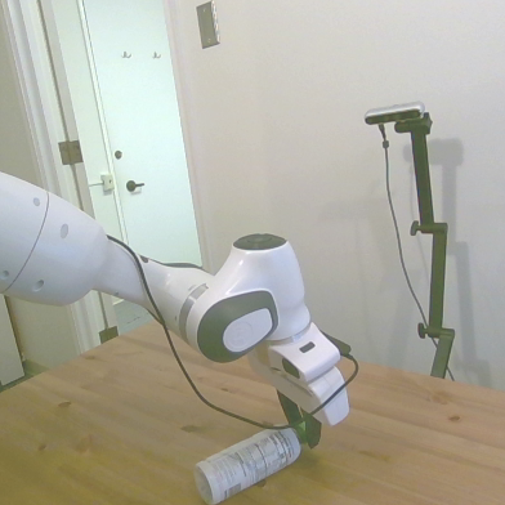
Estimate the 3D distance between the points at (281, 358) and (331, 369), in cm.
6.7
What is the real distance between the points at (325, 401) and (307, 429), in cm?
12.6
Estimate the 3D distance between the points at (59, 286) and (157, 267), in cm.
20.5
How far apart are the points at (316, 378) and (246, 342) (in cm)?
10.9
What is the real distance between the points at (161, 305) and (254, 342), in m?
0.140
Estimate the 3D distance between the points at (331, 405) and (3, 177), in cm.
46.6
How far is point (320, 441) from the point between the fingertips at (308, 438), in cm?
3.0
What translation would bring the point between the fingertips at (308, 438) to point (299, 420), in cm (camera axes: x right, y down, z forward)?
-1.3, -2.6, 0.6
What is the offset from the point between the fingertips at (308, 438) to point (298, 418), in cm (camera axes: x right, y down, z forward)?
-1.6, -3.1, 0.3
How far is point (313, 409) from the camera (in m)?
0.684
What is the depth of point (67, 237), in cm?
47.0
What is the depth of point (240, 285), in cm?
61.3
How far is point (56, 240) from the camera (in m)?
0.462
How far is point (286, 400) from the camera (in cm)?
77.3
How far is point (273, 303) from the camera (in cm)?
62.4
